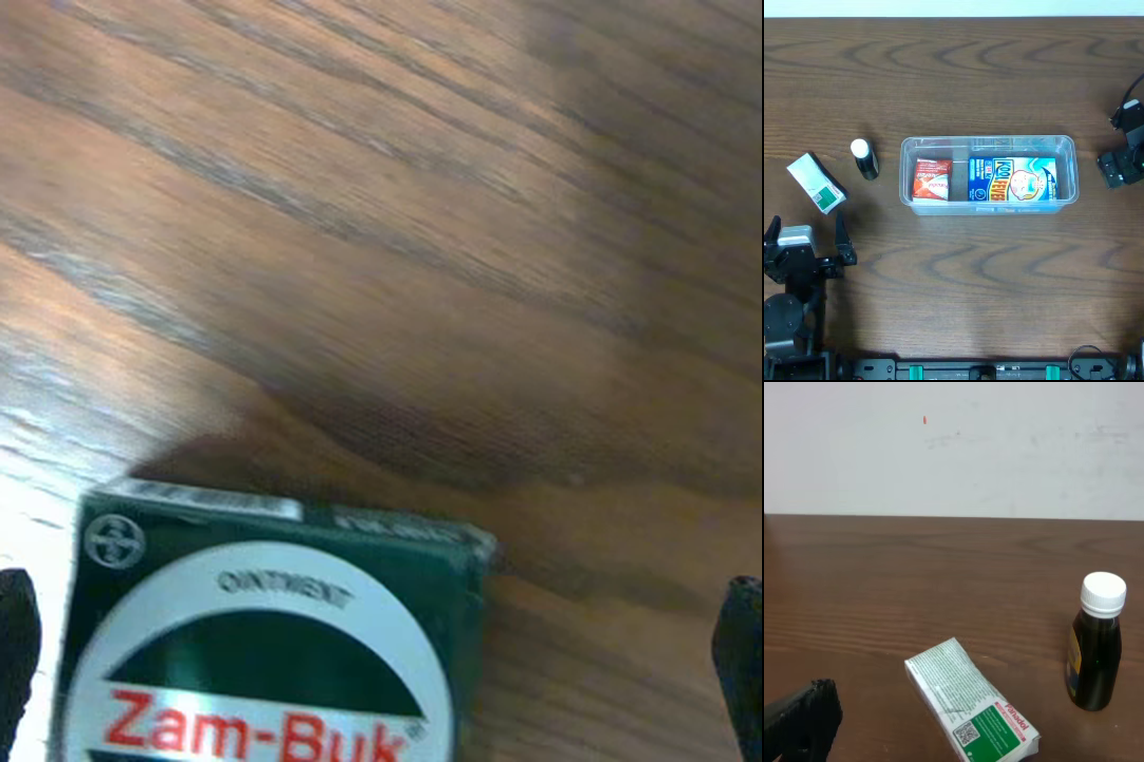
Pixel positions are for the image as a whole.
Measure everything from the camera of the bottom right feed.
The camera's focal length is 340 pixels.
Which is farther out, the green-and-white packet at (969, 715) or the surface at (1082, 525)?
The surface at (1082, 525)
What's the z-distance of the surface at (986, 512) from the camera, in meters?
About 0.608 m
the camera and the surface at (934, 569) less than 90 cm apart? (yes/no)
Yes
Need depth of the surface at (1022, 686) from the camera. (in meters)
About 0.294 m
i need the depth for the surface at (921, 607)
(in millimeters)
About 407 mm
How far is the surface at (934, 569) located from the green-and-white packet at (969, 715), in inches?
About 10.3 in
